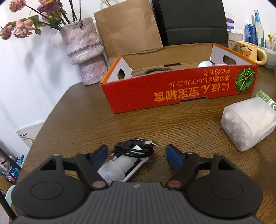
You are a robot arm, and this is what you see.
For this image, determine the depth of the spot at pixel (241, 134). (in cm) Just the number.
12.1
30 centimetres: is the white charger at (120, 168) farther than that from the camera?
no
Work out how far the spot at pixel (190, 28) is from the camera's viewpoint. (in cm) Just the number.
33.7
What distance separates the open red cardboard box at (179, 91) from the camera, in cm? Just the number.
22.2
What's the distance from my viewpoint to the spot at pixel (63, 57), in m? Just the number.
0.471
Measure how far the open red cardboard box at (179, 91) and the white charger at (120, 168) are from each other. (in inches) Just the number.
6.4
